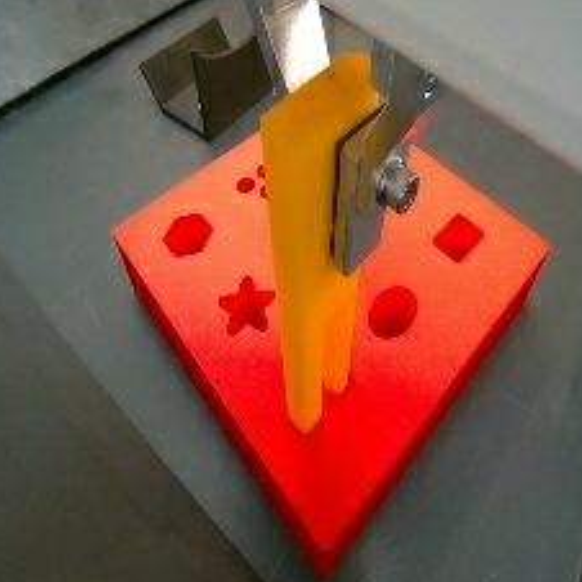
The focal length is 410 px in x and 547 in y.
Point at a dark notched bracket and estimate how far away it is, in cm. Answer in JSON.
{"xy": [199, 81], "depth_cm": 39.7}
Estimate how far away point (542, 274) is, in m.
0.34
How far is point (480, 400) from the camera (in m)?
0.28
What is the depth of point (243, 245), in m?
0.29
